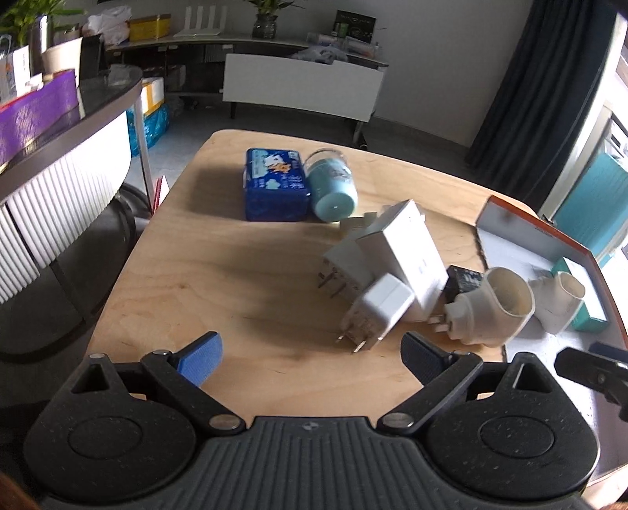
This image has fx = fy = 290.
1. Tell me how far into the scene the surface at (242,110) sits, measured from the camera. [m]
The surface at (242,110) sits about 1.339 m away.
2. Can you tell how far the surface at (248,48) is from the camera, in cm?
Roughly 90.2 cm.
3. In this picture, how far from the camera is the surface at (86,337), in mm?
Somewhere near 481 mm.
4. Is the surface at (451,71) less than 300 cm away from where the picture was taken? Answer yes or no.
Yes
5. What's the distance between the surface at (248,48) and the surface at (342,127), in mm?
Straight line: 647 mm.
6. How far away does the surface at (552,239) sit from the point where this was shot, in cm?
I'd estimate 30.7 cm.
